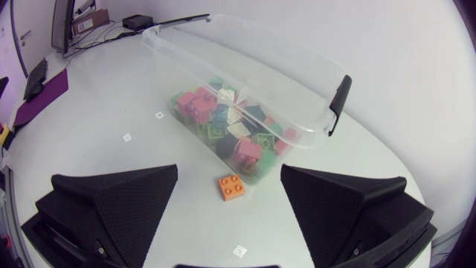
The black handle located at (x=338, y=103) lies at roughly 5 inches from the camera.
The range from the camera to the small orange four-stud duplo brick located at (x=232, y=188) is 9 inches.
